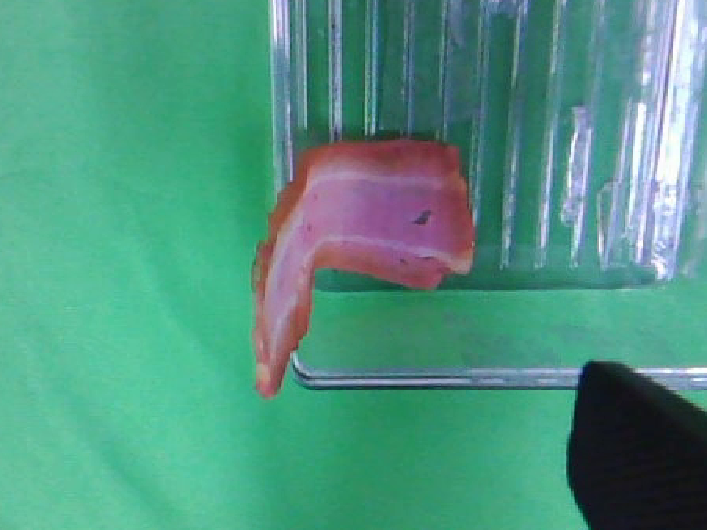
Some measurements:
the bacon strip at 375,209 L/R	right
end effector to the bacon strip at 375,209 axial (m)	0.127
